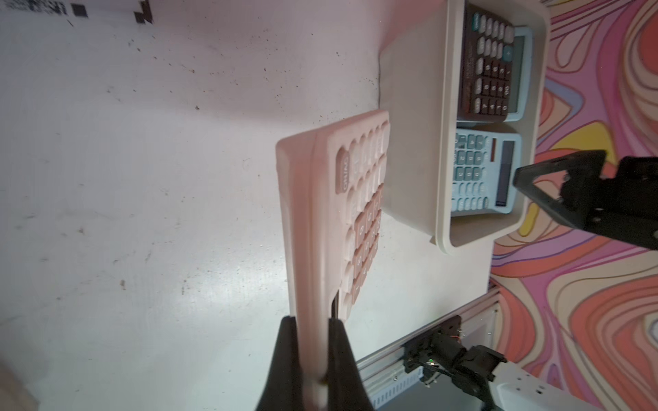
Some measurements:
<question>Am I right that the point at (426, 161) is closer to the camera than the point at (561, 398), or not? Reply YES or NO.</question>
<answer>YES</answer>
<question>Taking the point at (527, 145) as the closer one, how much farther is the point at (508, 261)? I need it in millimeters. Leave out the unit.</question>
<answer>326</answer>
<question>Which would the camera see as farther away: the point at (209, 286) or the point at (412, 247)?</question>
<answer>point at (412, 247)</answer>
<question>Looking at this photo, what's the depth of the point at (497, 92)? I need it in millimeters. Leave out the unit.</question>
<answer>306</answer>
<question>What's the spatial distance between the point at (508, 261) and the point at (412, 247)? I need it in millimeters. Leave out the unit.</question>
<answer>417</answer>
